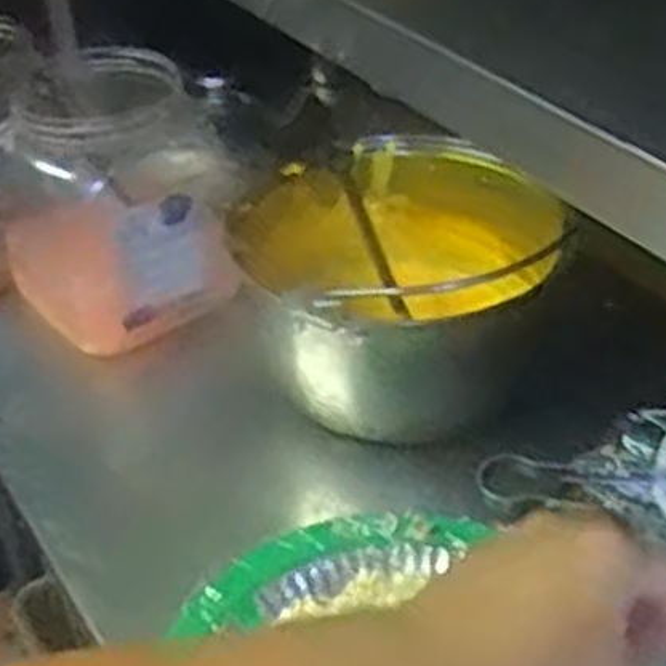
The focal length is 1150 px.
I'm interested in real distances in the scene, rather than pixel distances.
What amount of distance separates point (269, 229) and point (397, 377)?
0.494 feet

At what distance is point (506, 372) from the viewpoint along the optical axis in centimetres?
76.2

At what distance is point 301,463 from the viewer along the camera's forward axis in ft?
2.592

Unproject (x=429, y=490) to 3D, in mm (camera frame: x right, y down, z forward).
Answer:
(63, 104, 779)

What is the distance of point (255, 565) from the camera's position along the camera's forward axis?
2.062ft

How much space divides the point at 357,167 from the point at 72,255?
20.9 centimetres

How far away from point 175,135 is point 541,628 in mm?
454

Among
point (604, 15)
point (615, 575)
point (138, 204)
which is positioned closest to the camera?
point (615, 575)

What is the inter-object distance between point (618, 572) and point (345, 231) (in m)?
0.429

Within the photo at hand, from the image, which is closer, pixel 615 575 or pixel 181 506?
pixel 615 575

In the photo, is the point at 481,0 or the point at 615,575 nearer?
the point at 615,575

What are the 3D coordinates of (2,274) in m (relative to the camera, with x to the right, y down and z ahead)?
(-0.253, -0.044, 0.858)

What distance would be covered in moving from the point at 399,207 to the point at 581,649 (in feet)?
1.494

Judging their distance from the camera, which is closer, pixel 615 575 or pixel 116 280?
pixel 615 575

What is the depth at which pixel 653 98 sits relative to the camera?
85.1 centimetres

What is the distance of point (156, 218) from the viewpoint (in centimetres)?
77.5

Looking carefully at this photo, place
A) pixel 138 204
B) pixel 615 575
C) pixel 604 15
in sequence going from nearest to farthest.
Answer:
pixel 615 575 < pixel 138 204 < pixel 604 15

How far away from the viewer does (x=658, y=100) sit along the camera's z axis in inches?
33.58

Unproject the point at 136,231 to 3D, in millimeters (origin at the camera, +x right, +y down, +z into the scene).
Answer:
(-133, -69, 770)

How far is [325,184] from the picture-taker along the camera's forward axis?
80.0cm

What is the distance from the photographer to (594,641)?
1.375 feet

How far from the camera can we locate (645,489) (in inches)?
25.38

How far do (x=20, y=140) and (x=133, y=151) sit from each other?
89 millimetres
